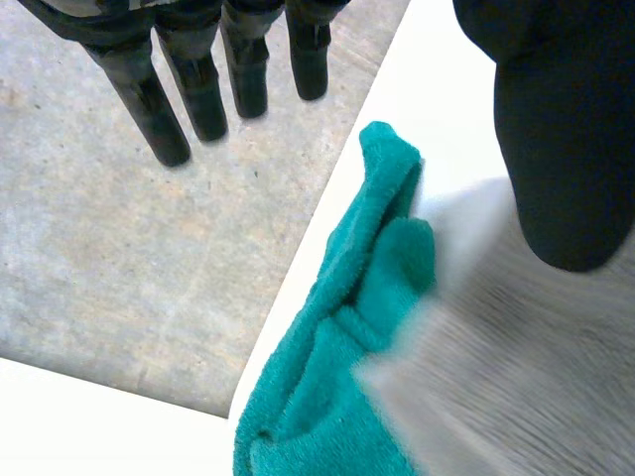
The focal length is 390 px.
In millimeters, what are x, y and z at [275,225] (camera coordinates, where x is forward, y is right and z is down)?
(566, -63, -23)

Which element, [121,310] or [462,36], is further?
[121,310]

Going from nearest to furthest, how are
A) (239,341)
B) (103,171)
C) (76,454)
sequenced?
(76,454) → (103,171) → (239,341)

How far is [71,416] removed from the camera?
46.8 cm

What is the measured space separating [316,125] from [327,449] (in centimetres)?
45.8

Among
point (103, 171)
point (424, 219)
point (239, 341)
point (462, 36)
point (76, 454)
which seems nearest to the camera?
point (424, 219)

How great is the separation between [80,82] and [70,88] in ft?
0.046

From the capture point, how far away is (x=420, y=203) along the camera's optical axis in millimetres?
268

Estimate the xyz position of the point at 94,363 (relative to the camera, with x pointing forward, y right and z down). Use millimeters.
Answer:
(546, -316, 173)

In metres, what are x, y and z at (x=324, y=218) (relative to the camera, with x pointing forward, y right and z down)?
(0.509, 0.008, -0.030)

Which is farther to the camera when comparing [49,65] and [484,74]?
[49,65]

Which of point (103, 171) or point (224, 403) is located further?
point (224, 403)

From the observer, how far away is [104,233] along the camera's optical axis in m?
0.517

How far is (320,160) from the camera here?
1.848 feet

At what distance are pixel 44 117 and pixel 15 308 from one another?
0.253 metres

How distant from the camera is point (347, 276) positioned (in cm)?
24.4

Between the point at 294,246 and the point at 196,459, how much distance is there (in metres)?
0.306

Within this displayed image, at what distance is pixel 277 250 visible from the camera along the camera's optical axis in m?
0.574

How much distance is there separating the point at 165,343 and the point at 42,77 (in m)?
0.377

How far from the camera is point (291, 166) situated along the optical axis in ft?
1.823

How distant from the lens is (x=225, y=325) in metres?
0.578

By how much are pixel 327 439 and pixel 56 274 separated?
49.0cm

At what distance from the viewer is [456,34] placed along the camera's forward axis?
1.085 feet
